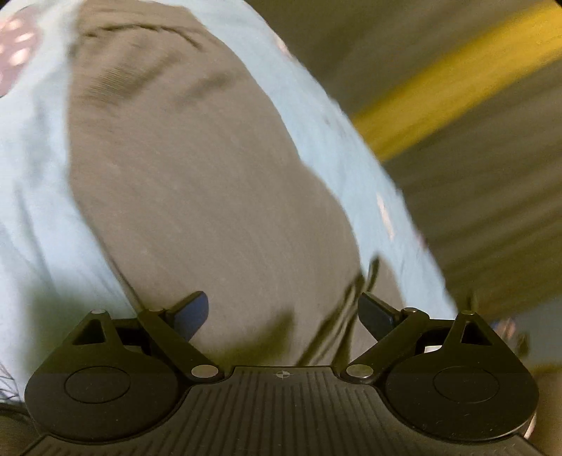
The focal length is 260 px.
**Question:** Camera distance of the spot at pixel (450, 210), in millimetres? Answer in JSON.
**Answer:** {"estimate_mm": 1193}

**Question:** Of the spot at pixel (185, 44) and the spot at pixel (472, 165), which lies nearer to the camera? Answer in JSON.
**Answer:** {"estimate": "spot at pixel (185, 44)"}

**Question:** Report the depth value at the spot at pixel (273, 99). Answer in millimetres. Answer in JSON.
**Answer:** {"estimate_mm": 341}

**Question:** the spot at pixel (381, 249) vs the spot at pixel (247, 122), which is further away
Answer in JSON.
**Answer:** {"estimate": "spot at pixel (381, 249)"}

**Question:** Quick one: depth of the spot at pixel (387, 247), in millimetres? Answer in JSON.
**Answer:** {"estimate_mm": 442}

